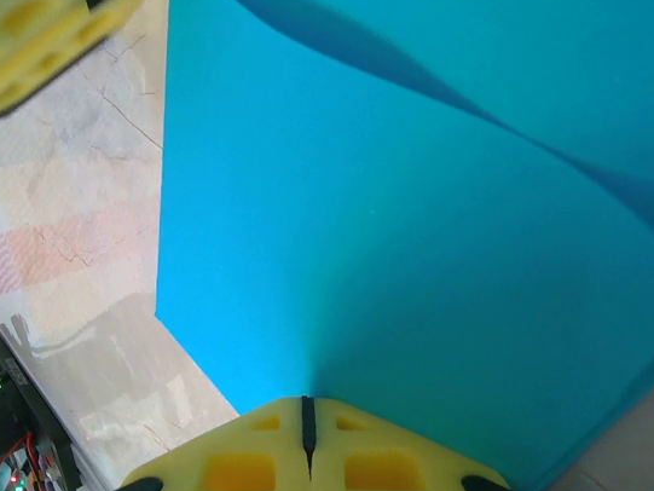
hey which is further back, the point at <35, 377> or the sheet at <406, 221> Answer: the point at <35, 377>
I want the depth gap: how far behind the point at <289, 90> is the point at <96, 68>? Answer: ~5cm
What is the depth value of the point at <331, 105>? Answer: ~7cm
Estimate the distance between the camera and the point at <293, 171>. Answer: ~8cm
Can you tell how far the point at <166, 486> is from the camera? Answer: ~6cm
